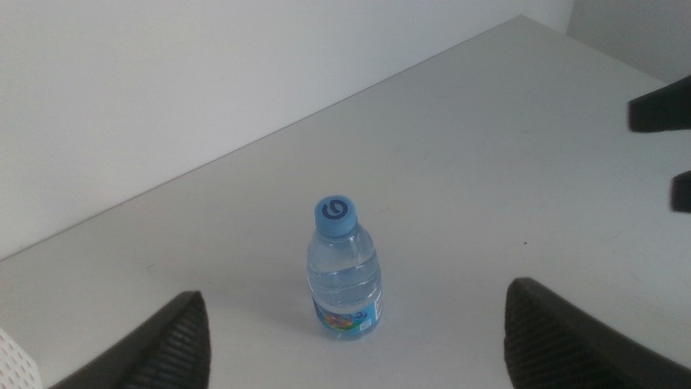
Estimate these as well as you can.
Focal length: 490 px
Q: Does the bottle @ <343, 273> measure less than 10 cm from side to side? Reply YES or NO.
A: YES.
